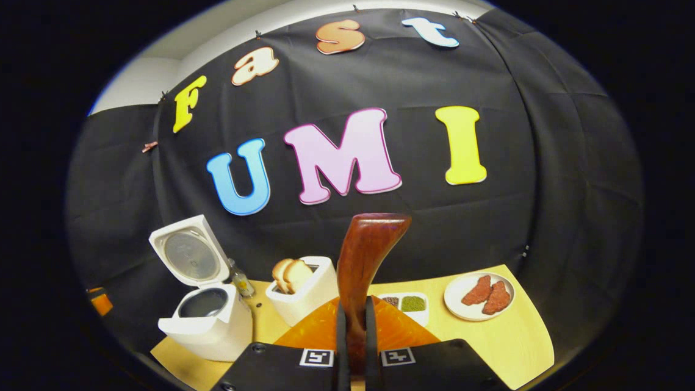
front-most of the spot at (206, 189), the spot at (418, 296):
the spot at (418, 296)
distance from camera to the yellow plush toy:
not in frame
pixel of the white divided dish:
(412, 304)
